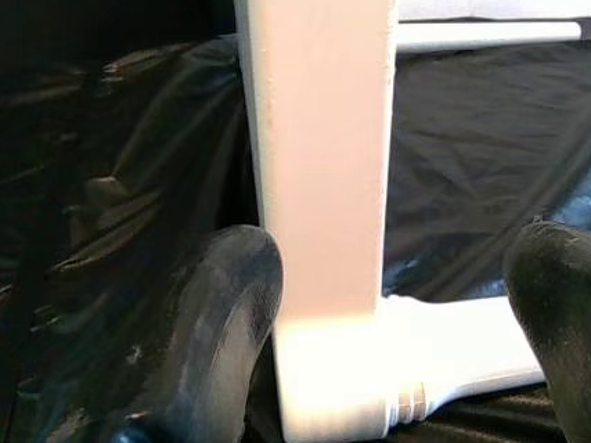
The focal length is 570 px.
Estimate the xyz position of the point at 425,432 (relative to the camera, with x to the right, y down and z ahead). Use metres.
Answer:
(0.052, 0.084, 0.218)

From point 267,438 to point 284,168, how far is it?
0.11 metres

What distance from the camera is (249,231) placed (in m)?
0.10

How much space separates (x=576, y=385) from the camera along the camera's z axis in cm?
7.5

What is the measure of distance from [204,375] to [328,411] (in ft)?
0.52

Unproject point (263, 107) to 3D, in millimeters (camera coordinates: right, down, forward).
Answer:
(-10, -38, 188)

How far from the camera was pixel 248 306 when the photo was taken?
0.08m

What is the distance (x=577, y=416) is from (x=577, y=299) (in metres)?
0.02

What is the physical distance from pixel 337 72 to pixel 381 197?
1.95 inches

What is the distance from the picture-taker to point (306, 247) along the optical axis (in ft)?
0.69

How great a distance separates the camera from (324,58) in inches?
6.99

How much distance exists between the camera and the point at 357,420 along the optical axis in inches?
8.28

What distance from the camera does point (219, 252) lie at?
0.09 meters

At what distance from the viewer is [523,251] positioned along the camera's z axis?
0.10m

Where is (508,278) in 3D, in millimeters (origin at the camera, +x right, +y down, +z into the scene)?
(40, 11, 102)

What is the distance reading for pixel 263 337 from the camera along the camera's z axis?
90mm

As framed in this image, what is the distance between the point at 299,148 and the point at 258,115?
0.02m
